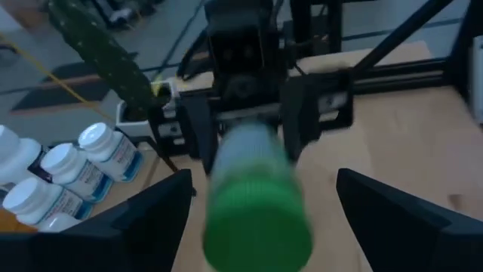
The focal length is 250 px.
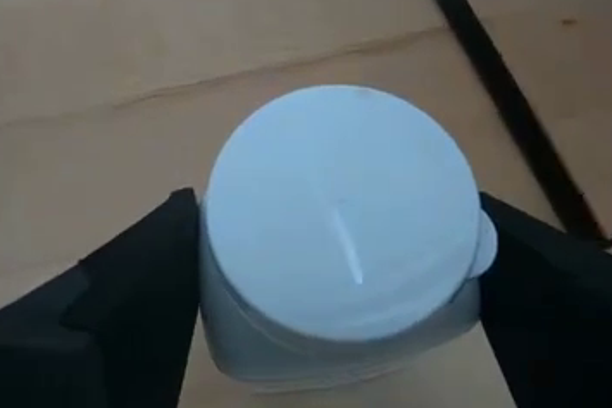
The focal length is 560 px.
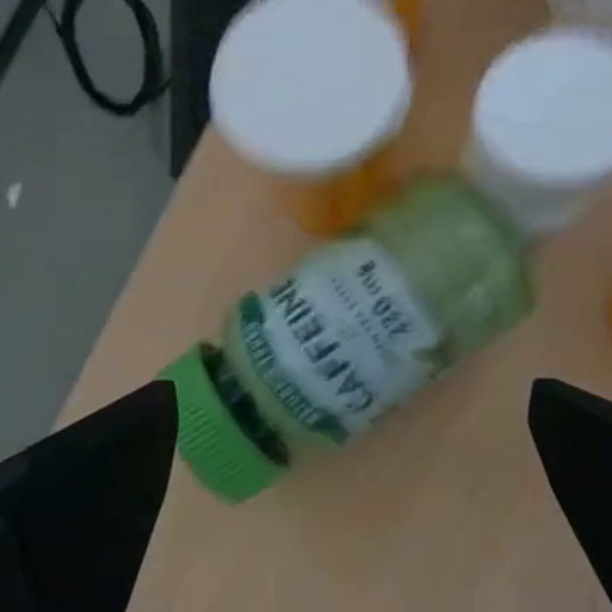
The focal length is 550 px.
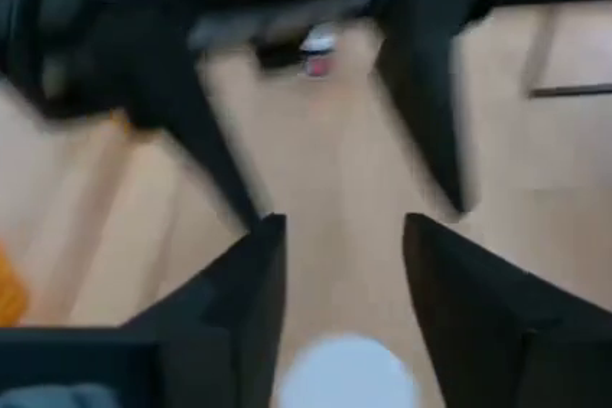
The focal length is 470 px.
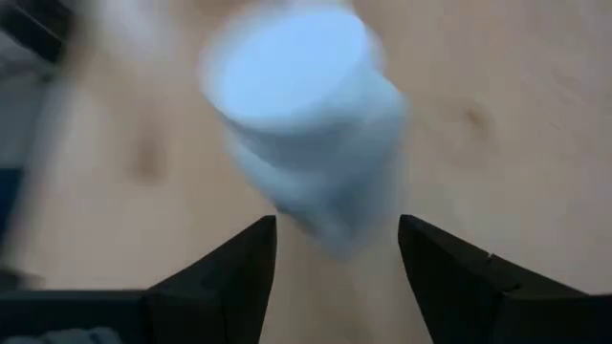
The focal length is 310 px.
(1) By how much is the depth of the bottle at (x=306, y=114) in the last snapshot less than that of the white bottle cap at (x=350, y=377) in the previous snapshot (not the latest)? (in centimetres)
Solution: 8.7
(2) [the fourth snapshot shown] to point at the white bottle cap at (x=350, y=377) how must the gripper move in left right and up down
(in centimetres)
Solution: right by 0.6 and down by 7.1
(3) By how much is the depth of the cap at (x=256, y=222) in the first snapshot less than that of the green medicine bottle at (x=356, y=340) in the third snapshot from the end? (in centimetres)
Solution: 3.7
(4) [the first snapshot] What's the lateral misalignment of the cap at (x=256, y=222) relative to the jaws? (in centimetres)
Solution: left by 0.6
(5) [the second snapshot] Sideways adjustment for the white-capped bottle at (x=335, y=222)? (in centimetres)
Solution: left by 0.3
